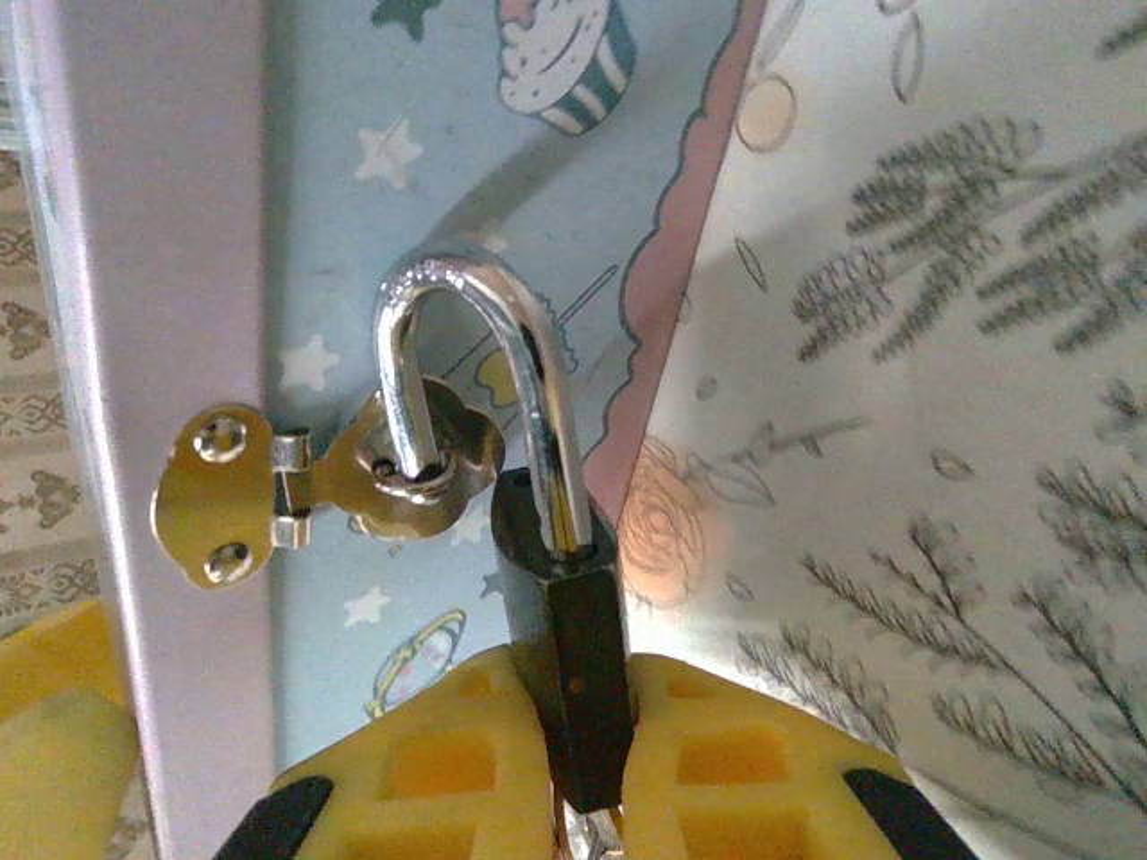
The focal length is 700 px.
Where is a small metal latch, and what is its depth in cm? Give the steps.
Location: (241, 491)
Edges: (153, 512), (496, 429)
Span in the image = √((496 − 153)² + (512 − 429)²) = 353 px
Real span ≈ 3.9 cm
Distance from the camera = focal length × real span / span in the image = 700 × 3.9 / 353 = 7.7 cm
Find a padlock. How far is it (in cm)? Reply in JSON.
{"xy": [556, 545], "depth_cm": 7.2}
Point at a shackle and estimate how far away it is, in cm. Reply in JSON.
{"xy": [463, 269], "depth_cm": 6.8}
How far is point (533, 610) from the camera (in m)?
0.073
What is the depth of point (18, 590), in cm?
55.2
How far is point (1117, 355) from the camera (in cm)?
6.4
